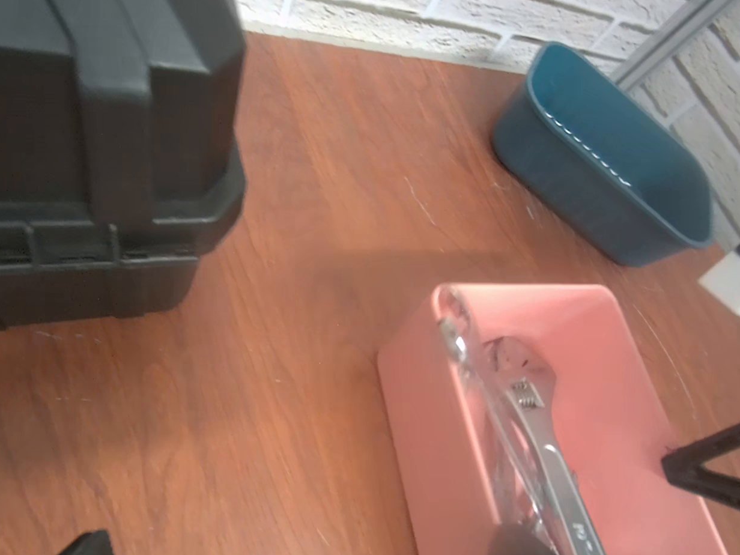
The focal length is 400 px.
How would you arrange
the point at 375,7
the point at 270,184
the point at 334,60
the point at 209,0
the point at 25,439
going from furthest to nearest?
the point at 375,7
the point at 334,60
the point at 270,184
the point at 25,439
the point at 209,0

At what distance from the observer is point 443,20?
1.733ft

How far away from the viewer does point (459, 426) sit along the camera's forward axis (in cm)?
21.3

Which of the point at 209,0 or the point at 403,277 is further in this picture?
the point at 403,277

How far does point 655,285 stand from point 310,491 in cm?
46.9

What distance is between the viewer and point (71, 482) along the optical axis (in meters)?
0.178

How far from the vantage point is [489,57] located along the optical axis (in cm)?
61.4

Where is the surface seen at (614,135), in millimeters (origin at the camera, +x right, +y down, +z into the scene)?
(296, -162, 567)

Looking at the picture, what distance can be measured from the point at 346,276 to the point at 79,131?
22.2 cm

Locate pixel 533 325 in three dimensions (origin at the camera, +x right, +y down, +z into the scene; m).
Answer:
(0.118, 0.035, 0.320)

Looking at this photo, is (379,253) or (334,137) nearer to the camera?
(379,253)

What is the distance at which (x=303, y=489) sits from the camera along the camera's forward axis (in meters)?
0.234

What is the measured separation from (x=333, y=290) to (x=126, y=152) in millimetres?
201

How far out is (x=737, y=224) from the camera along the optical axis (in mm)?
670

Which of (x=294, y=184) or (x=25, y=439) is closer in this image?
(x=25, y=439)

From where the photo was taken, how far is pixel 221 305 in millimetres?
257

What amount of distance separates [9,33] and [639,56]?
0.843 meters

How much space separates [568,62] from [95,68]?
0.548 metres

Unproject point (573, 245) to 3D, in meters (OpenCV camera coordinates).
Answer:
(0.215, -0.030, 0.480)

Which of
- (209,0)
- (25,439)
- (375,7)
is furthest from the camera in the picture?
(375,7)

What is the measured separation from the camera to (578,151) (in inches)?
16.97

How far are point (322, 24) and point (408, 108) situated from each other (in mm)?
133

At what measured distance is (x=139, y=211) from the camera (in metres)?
0.132
